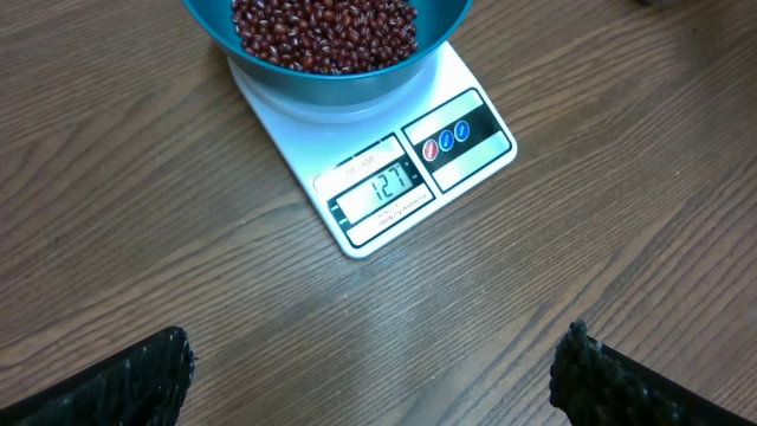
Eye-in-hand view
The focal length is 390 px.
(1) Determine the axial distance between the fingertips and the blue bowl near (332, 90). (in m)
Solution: 0.142 m ahead.
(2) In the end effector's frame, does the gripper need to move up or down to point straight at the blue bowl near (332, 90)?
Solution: Move the gripper up.
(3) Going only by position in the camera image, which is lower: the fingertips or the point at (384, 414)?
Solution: The point at (384, 414) is lower in the camera image.
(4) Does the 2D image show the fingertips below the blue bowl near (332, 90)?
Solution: Yes.
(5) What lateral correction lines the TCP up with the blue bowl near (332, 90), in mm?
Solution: Something like 25 mm to the left.
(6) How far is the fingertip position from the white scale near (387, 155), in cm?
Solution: The white scale near (387, 155) is 18.8 cm away.
